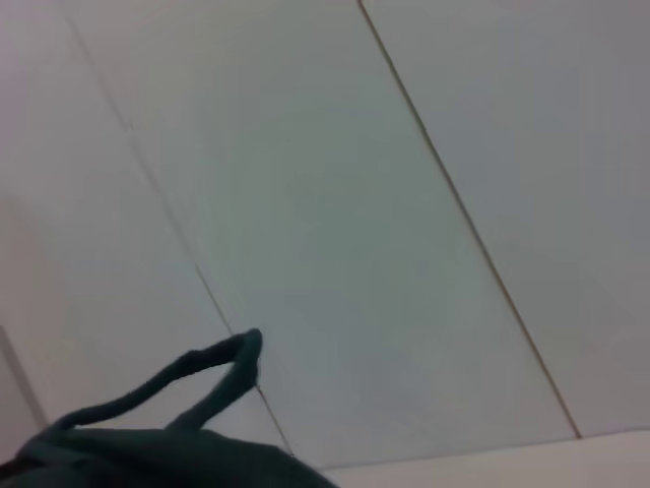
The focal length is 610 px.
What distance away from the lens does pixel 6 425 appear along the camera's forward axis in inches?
49.22

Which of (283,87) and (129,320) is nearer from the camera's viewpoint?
(283,87)

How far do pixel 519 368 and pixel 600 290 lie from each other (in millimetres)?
102

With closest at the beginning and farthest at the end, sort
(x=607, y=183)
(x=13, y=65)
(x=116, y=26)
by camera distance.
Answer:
(x=607, y=183) < (x=116, y=26) < (x=13, y=65)

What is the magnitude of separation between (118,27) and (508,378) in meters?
0.55

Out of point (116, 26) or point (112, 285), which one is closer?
point (116, 26)

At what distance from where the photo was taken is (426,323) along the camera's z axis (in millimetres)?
556

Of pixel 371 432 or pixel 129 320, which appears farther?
pixel 129 320

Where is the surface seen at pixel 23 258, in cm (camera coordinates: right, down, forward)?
(-51.8, 2.1, 104.4)

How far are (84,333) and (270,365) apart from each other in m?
0.42

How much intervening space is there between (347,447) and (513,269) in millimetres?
303

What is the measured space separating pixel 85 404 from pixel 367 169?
77.7 centimetres

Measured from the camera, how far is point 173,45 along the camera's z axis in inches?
25.25

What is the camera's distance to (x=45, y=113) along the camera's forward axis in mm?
841

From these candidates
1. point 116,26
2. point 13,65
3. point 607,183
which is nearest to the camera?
point 607,183

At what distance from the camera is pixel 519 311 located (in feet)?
1.62

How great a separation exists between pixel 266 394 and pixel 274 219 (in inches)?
9.08

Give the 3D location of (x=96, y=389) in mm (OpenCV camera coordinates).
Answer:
(-388, 237, 1023)

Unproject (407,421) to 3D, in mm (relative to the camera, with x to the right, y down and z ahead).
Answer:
(75, 173, 608)

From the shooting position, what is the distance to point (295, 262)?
63.4 centimetres

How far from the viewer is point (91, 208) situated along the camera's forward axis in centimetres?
84.6

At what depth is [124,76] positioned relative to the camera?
0.71m

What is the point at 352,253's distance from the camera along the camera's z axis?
22.97 inches
